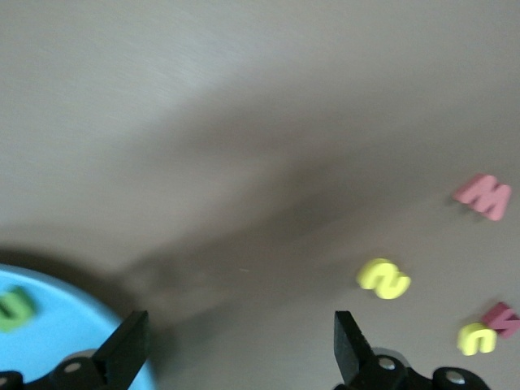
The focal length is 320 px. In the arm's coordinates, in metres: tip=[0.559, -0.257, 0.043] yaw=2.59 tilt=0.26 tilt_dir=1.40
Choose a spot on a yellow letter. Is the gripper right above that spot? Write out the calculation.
Yellow letter: pixel (474, 332)
Where the gripper would land: (239, 269)
Offset right in the image ~ 0.179 m
Offset up in the image ~ -0.070 m
Image right, in the arm's axes = (cos(yaw), sin(yaw)) = (cos(2.59), sin(2.59)) = (-0.852, 0.524)
Image up, in the arm's axes = (-sin(yaw), cos(yaw)) = (-0.524, -0.852)
Move = offset right * image right + offset up * image up = 0.179 * (-0.852, 0.524) + (-0.070) * (-0.524, -0.852) = (-0.116, 0.153) m
New position = tip + move = (0.559, -0.257) + (-0.116, 0.153) = (0.443, -0.104) m
Distance to move = sqrt((-0.116)**2 + 0.153**2) = 0.192 m
Lined up (within 0.02 m)? 0.192 >= 0.02, so no
